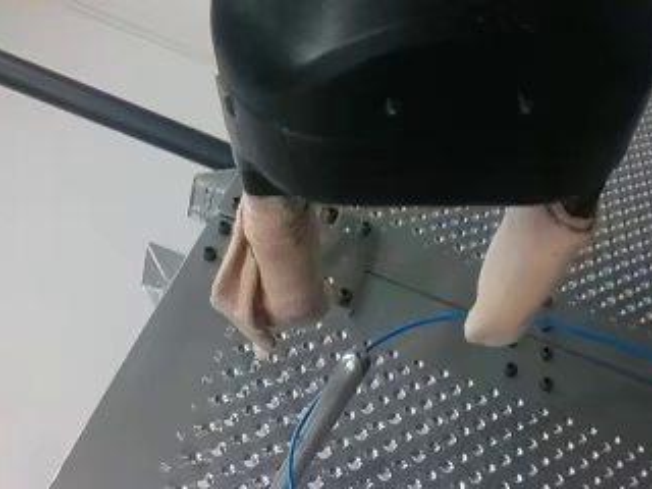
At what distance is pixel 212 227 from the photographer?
1.562ft

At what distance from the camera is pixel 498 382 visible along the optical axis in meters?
0.453

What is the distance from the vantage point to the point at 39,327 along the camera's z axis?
0.462m

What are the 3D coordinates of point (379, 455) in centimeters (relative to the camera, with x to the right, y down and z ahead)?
(3.4, 13.4, 38.7)

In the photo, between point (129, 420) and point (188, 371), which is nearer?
point (129, 420)

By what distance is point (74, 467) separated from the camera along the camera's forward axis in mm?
335

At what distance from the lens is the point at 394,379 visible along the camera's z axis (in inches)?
16.88

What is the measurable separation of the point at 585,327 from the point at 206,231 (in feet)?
1.071

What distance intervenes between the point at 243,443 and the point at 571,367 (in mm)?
271

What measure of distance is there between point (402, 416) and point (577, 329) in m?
0.198

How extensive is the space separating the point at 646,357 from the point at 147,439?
409mm

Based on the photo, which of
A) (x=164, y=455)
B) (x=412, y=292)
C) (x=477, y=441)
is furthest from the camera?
(x=412, y=292)

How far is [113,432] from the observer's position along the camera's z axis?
1.160 feet

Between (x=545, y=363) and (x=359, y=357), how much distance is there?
0.292 meters

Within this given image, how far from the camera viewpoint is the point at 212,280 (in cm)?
44.3

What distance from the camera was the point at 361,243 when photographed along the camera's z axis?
0.505 meters

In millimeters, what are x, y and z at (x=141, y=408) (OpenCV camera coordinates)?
(-107, 96, 367)

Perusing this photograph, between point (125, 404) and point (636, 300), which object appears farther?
point (636, 300)

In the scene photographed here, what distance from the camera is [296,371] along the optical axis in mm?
414

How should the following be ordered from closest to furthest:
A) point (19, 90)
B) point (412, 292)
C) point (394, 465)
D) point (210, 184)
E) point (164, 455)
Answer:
1. point (164, 455)
2. point (394, 465)
3. point (412, 292)
4. point (210, 184)
5. point (19, 90)

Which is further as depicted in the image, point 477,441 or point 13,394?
point 477,441

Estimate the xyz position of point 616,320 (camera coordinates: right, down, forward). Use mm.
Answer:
(259, 68, 536)

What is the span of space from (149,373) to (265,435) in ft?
0.261
